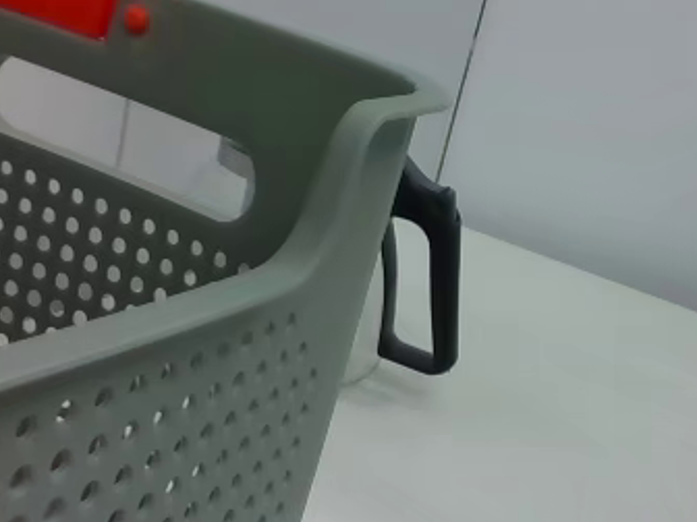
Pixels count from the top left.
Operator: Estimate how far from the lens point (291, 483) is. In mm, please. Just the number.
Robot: 340
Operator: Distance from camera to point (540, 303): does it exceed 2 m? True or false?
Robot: False.
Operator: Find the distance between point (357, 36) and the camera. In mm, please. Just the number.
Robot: 823
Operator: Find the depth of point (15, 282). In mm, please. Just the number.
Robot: 441
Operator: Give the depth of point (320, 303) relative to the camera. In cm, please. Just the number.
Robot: 31.1
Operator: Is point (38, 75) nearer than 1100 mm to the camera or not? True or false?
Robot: True.
